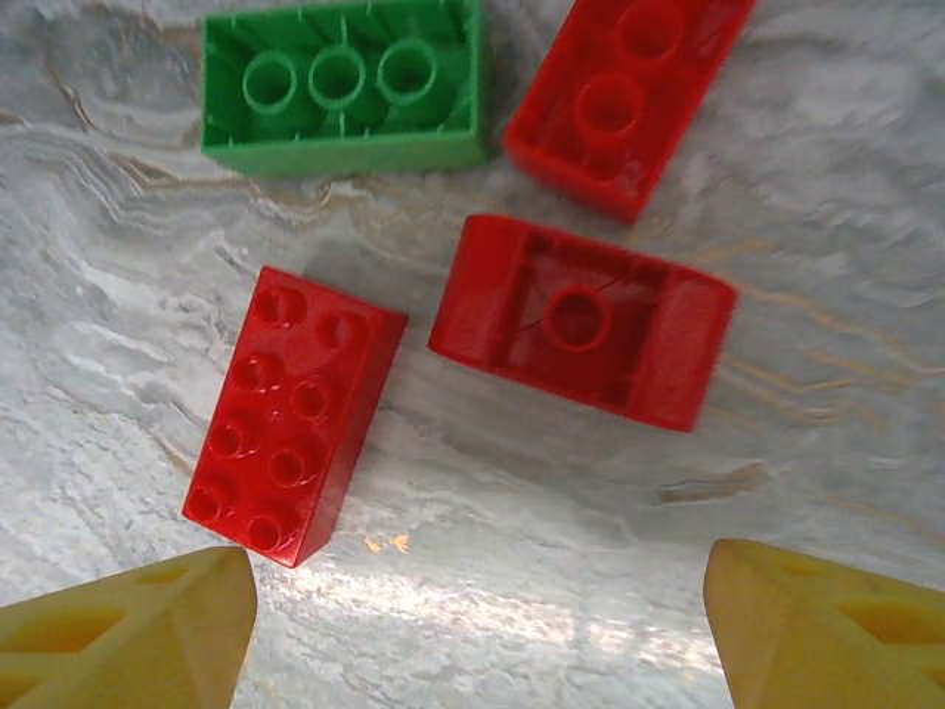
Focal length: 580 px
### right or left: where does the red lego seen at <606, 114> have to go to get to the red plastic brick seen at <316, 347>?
left

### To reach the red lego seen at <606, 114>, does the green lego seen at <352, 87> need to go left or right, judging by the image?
right

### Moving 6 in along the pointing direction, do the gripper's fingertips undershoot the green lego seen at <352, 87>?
nope

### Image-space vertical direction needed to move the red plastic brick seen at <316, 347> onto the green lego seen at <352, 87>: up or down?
up

